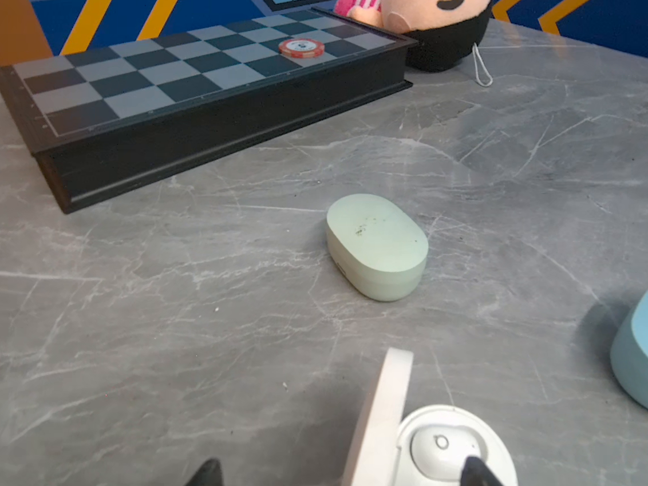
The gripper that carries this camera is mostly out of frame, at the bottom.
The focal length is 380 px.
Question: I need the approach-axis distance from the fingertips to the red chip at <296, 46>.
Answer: 31.7 cm

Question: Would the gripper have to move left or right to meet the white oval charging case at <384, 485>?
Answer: right

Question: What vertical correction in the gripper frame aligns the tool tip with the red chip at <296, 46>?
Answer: up 9.3 cm

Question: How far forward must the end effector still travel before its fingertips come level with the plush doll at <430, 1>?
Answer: 35.8 cm

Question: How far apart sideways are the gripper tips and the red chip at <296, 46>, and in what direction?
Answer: left 3.5 cm

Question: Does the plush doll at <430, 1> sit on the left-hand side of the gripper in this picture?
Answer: no

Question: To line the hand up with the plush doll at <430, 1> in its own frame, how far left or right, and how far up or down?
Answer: right 8.8 cm, up 12.9 cm

